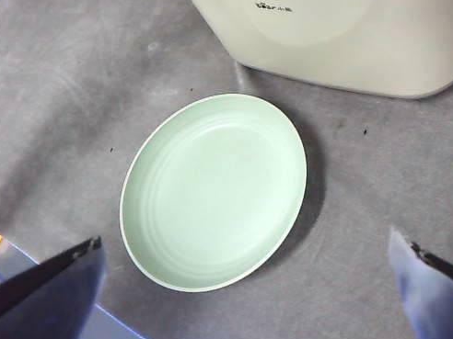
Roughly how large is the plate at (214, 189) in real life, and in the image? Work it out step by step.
Actual size ≈ 19.8 cm
Edge pixels: (150, 279), (276, 106)
Size in the image = √((276 - 150)² + (279 - 106)²) = 214 px
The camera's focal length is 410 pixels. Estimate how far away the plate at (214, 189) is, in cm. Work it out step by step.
Depth = focal length · actual size / size in the image = 410 · 19.8 / 214 = 37.9 cm
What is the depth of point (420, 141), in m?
0.355
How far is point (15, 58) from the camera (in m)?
0.671
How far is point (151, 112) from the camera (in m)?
0.500
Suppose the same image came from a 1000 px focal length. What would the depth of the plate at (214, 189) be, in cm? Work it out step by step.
Depth = focal length · actual size / size in the image = 1000 · 19.8 / 214 = 92.5 cm
